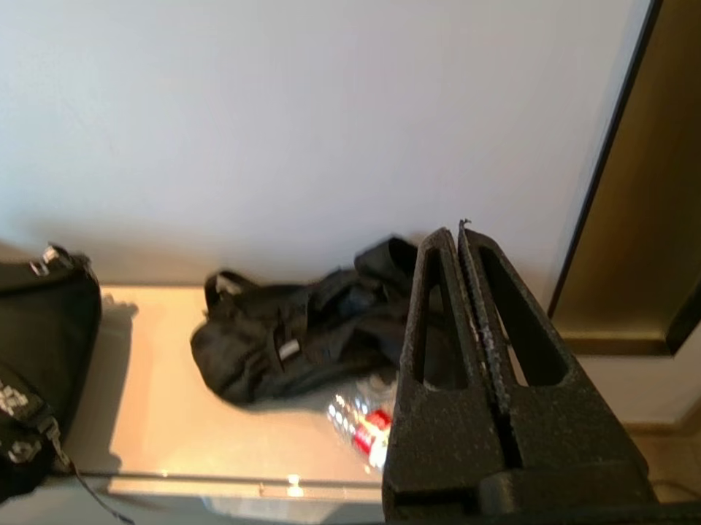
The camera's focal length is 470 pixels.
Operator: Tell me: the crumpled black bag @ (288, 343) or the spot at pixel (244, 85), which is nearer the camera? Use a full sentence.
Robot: In this photo, of the crumpled black bag @ (288, 343) and the spot at pixel (244, 85), the one closer to the camera is the spot at pixel (244, 85).
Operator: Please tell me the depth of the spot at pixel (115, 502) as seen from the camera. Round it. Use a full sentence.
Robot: The spot at pixel (115, 502) lies at roughly 71 cm from the camera.
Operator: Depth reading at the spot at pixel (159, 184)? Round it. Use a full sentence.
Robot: The spot at pixel (159, 184) is at a depth of 74 cm.
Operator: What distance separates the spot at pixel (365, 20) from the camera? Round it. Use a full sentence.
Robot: The z-distance from the camera to the spot at pixel (365, 20) is 51 cm.
